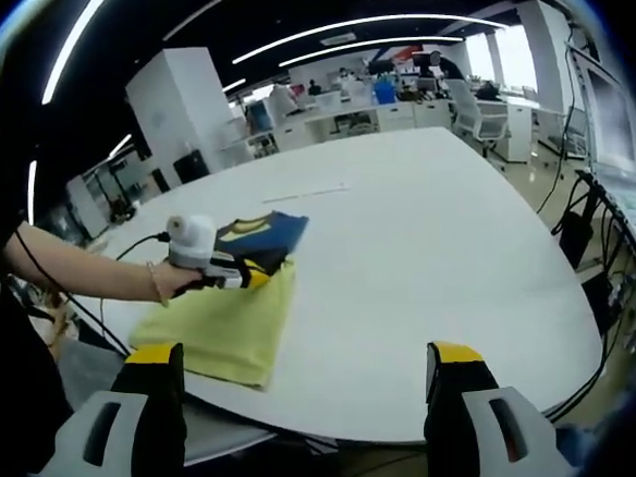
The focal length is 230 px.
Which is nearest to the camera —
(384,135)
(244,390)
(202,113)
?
(244,390)

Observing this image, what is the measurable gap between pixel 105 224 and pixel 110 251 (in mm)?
5639

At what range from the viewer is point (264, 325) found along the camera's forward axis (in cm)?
32.9

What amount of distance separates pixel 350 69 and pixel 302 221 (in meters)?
6.28

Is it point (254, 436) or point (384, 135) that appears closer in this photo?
point (254, 436)

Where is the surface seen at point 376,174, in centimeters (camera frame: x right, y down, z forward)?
(17.4, -18.9, 65.4)

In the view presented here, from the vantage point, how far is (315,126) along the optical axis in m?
2.62

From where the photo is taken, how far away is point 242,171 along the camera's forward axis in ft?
3.75

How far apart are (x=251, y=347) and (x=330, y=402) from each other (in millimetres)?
143

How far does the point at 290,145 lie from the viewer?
2.44 metres

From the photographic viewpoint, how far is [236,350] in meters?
0.30

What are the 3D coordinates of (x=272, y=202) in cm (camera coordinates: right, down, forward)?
(-13.8, -11.3, 69.7)

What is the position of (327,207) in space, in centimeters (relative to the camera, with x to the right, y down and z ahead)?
(2.3, -7.7, 57.2)

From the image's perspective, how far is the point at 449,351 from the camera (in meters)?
0.09

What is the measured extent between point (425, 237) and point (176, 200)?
128.8cm

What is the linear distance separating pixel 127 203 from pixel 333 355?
23.418 feet

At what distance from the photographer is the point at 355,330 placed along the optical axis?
0.940 ft

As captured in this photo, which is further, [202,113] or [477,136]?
[202,113]

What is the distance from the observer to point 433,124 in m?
1.98

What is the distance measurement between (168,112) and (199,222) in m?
3.20

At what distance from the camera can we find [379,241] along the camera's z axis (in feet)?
1.37

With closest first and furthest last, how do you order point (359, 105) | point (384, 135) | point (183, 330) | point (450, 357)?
point (450, 357), point (183, 330), point (384, 135), point (359, 105)

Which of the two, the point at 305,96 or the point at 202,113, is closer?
the point at 202,113
